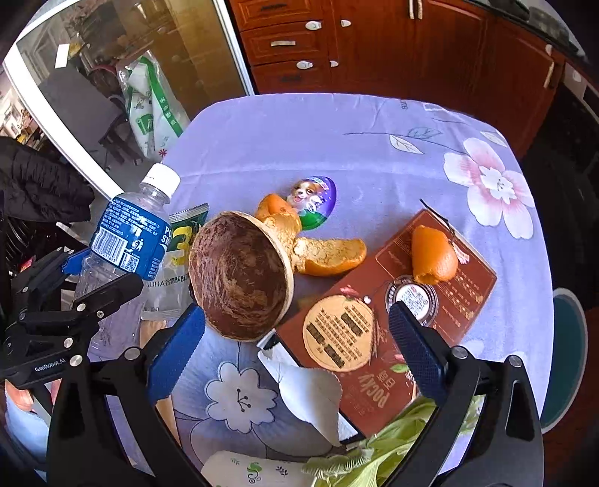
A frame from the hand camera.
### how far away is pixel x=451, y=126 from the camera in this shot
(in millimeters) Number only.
263

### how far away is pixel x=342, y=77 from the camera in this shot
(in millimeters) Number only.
928

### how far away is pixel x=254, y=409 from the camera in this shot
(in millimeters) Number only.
152

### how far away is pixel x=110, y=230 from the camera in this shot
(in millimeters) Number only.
123

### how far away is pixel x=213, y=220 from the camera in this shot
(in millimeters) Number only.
172

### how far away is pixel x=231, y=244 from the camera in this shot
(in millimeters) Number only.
195

